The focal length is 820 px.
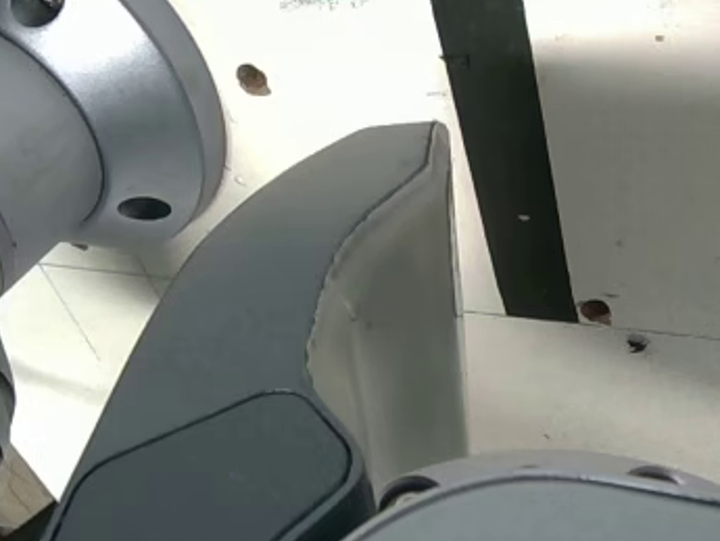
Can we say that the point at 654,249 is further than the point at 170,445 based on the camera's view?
Yes

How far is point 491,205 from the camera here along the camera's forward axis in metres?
0.196

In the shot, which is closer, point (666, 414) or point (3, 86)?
point (3, 86)

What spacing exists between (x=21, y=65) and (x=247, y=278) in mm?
131

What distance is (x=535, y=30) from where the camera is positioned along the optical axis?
16.0 cm

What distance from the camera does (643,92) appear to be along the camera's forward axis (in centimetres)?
15.9

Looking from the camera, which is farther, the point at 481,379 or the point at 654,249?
the point at 481,379

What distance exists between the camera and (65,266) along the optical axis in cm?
29.6

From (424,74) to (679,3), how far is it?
5.7cm

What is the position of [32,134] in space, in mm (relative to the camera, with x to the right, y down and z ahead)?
(-74, -31, 191)

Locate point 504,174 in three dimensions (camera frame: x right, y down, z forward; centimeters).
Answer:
(3.4, -2.3, 18.8)

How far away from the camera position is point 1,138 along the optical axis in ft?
0.607

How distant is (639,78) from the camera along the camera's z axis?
0.516 feet

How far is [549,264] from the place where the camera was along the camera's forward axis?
20.1 centimetres

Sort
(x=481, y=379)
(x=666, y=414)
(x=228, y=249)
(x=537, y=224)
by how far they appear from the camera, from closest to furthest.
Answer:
(x=228, y=249) < (x=537, y=224) < (x=666, y=414) < (x=481, y=379)

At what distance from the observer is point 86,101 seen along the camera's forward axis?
19.9cm

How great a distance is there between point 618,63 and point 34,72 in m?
0.132

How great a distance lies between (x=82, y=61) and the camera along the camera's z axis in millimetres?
195

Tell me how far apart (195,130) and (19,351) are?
0.637 feet

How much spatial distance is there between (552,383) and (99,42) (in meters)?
0.149

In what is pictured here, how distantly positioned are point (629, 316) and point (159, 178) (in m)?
0.126

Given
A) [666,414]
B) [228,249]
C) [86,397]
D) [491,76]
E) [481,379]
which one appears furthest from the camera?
[86,397]

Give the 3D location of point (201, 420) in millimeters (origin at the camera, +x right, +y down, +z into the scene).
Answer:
(-14, 13, 76)
